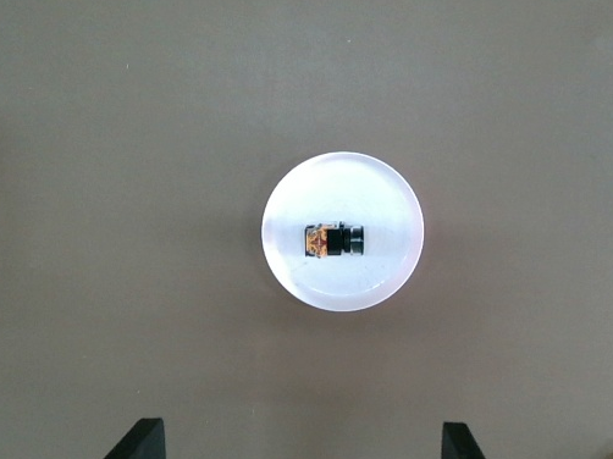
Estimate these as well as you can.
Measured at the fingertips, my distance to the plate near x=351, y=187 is 41 cm.
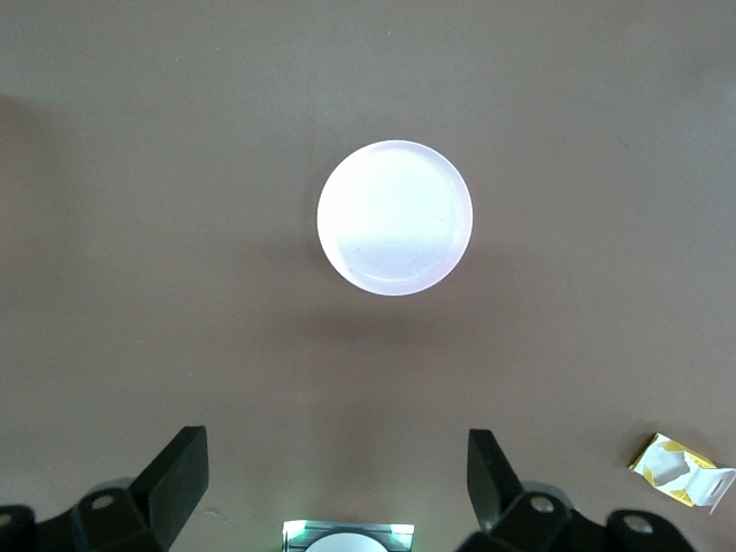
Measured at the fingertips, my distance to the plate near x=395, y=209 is 41 cm.
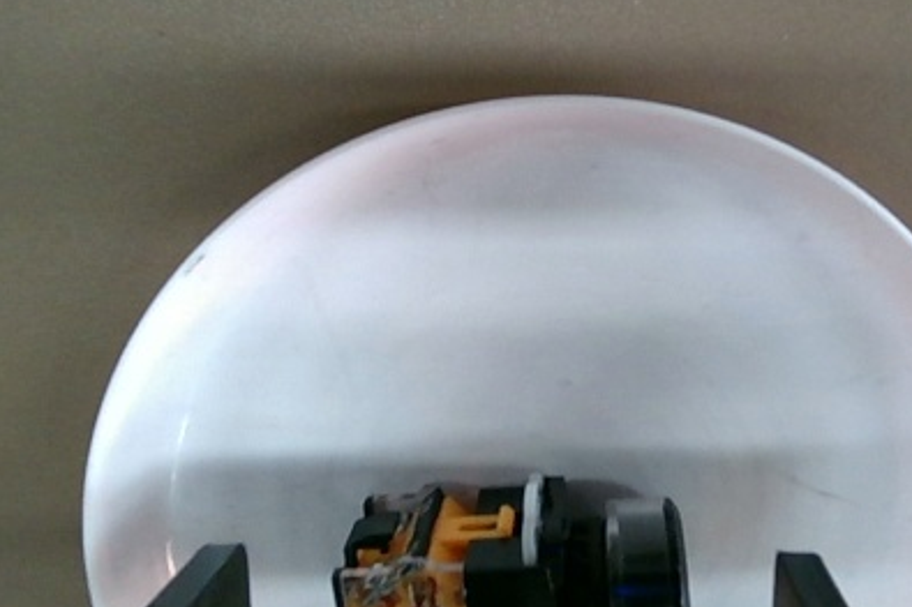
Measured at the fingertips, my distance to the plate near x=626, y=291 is 6 cm.
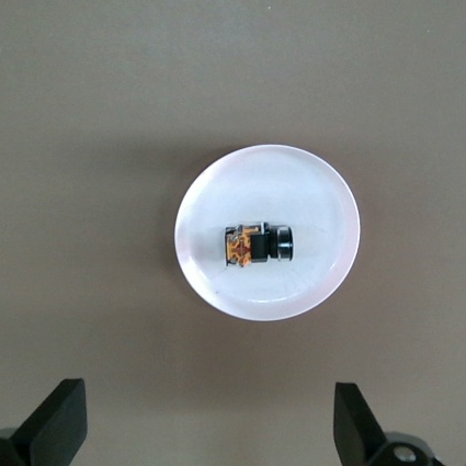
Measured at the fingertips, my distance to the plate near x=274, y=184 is 28 cm.
